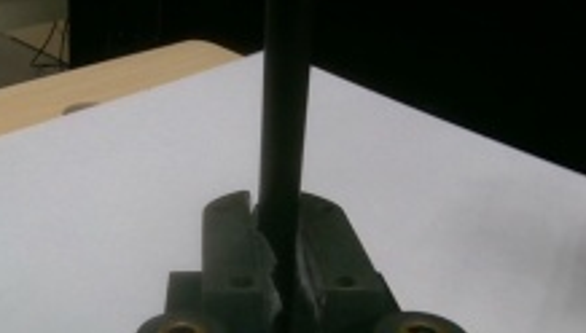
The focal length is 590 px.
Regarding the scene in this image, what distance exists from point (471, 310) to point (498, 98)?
69.1 cm

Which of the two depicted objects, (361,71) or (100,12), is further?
(100,12)

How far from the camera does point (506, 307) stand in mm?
365

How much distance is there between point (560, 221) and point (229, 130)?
10.47 inches

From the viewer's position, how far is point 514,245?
16.93 inches

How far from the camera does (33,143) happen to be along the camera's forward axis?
15.55 inches

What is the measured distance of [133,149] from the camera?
42.0 cm

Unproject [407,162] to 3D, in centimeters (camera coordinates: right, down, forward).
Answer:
(9.3, -0.3, 50.4)

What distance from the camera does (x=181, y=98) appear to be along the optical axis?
514mm

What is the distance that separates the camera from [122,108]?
471 millimetres

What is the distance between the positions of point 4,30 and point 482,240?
1617 mm

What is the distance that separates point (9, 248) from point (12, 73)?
6.188 feet

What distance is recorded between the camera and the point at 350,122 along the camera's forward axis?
0.551 m

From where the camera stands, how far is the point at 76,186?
0.364m

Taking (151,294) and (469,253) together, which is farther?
(469,253)

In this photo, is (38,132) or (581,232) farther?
(581,232)

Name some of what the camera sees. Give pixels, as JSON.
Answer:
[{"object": "slim black brush", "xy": [283, 111]}]

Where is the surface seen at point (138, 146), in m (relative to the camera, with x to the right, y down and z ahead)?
(-0.116, -0.015, 0.427)
